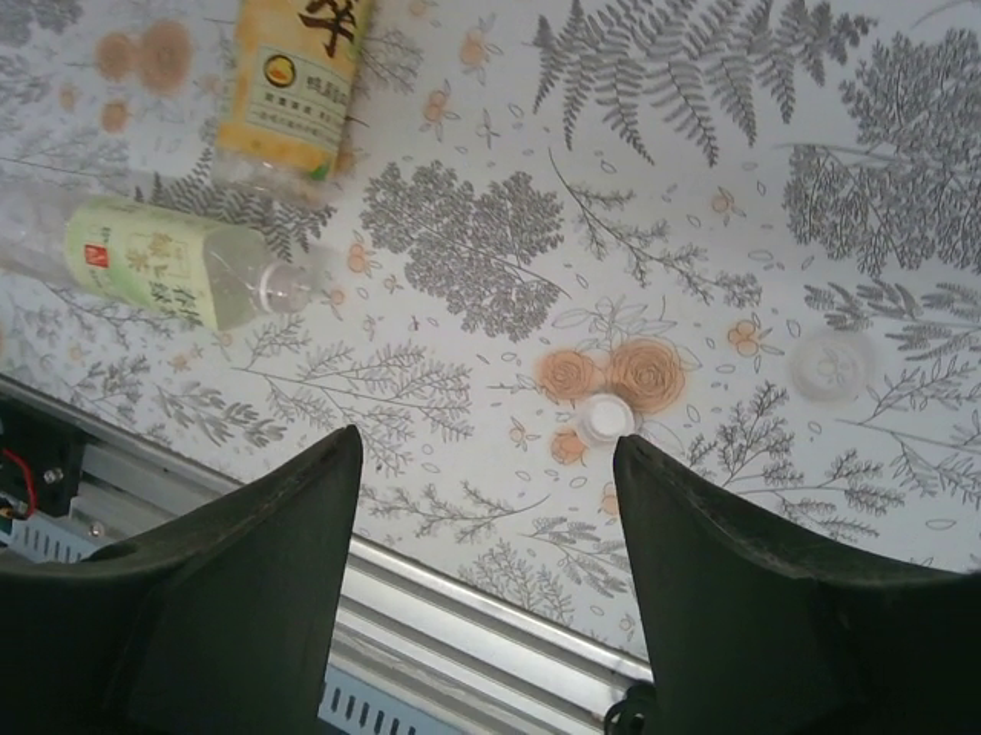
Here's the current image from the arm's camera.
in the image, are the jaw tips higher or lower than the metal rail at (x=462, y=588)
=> higher
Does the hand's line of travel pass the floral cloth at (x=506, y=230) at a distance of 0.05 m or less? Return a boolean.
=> false
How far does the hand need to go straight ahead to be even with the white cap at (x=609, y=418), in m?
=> 0.103
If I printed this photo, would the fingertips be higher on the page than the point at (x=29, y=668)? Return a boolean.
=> true
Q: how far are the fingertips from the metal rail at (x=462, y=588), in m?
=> 0.238
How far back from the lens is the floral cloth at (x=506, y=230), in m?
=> 0.329
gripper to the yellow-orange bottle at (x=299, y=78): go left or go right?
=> left
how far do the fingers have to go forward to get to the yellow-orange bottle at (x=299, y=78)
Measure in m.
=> 0.222
